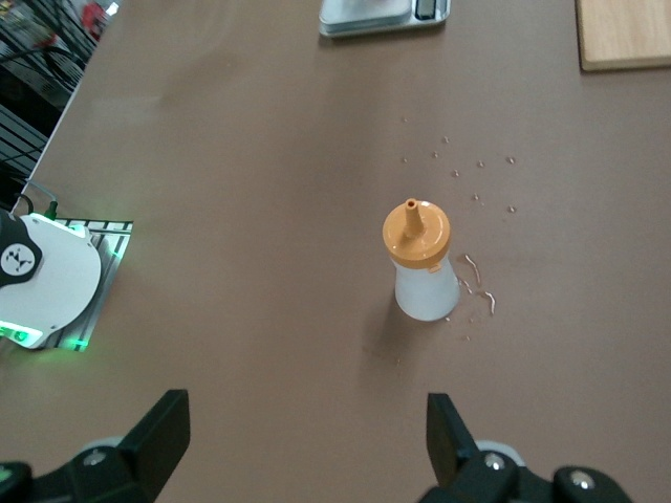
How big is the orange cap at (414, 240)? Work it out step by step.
True size ≈ 5.3 cm
Opposite edges: (408, 268), (424, 201)
Size in pixels = sqrt((424 - 408)^2 + (268 - 201)^2) = 69 px
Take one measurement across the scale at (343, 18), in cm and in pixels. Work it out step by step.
True size ≈ 19.2 cm
Opposite edges: (320, 18), (445, 18)
Size in pixels = 445 - 320 = 125 px
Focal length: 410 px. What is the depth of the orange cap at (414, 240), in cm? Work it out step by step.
Depth = focal length * true size / size in pixels = 410 * 5.3 / 69 = 31.5 cm
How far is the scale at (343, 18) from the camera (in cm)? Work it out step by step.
Depth = focal length * true size / size in pixels = 410 * 19.2 / 125 = 63.0 cm
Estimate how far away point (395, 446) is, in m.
0.406
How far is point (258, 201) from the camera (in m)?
0.571
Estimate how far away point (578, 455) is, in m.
0.366
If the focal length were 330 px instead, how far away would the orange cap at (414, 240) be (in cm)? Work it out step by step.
Depth = focal length * true size / size in pixels = 330 * 5.3 / 69 = 25.3 cm
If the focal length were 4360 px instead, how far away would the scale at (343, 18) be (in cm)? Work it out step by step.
Depth = focal length * true size / size in pixels = 4360 * 19.2 / 125 = 669.7 cm
